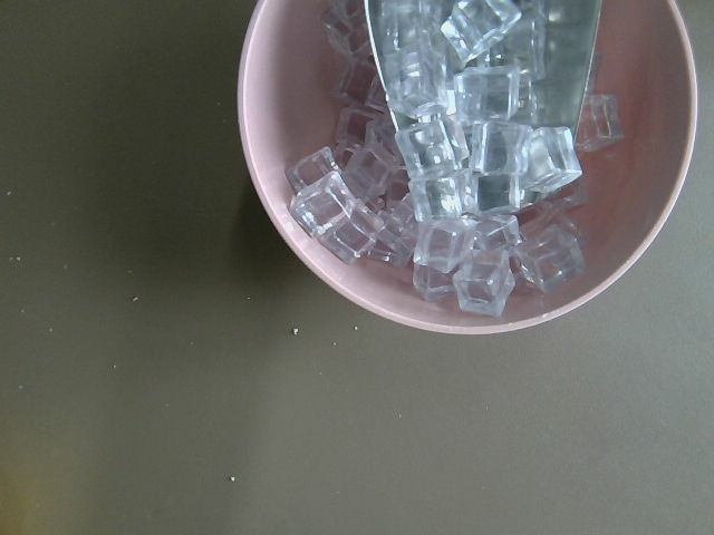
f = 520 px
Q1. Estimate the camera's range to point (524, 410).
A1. ~32.7 centimeters

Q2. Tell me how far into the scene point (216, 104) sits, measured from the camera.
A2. ~31.2 centimeters

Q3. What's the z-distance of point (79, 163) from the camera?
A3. ~31.0 centimeters

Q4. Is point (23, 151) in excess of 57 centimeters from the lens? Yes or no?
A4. No

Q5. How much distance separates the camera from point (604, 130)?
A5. ~26.4 centimeters

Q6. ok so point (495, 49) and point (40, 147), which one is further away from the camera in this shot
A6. Point (40, 147)

